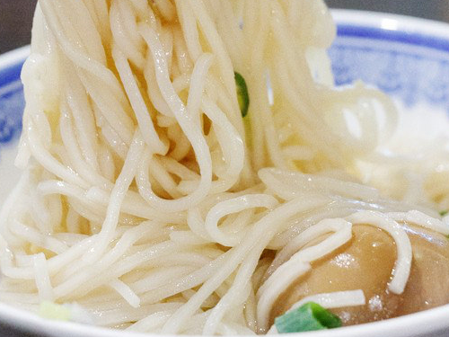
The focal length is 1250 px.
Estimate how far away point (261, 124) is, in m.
0.334
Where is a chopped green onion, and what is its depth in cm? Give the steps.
Pixel: (306, 319)
Opposite edges: (274, 322), (337, 316)
Apparent span = √((337 − 274)² + (322 − 316)²) = 63 px
Actual span ≈ 1.4 cm
Depth = focal length × actual span ÷ apparent span = 1250 × 1.4 ÷ 63 = 27.8 cm
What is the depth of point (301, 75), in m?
0.336
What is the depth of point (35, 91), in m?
0.320
